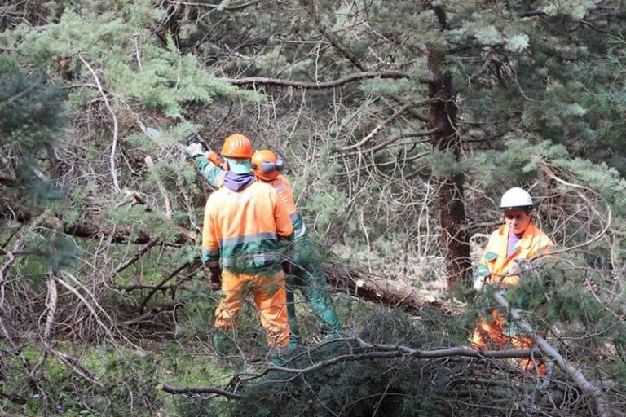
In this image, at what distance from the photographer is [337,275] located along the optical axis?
1677 centimetres

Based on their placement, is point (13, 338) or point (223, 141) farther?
point (223, 141)

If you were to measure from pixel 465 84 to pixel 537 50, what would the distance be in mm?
1471

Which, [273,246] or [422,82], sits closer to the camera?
[273,246]

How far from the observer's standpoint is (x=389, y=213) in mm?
22500

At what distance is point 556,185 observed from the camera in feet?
64.5

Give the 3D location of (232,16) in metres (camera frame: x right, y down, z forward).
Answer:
(-1.05, -2.51, 22.52)

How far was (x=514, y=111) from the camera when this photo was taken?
20.8 metres

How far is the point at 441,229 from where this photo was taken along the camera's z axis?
21.9m

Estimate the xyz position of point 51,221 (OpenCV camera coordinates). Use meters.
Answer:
(-2.12, 0.10, 14.00)

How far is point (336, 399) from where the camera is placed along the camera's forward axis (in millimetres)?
9945

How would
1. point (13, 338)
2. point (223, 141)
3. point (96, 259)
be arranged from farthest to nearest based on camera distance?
point (223, 141) > point (96, 259) > point (13, 338)

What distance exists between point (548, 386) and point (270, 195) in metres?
4.70

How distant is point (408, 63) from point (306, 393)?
453 inches

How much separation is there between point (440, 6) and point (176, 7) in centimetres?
324

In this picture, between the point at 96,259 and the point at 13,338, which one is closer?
the point at 13,338

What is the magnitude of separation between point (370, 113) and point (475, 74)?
1.40 meters

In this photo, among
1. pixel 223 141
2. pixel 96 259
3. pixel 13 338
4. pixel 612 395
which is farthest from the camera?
pixel 223 141

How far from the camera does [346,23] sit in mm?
21656

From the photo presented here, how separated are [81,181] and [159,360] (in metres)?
3.73

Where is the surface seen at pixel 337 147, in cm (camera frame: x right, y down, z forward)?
(28, -71, 2014)

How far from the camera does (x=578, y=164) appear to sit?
58.4 ft

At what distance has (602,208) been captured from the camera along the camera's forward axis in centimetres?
1883
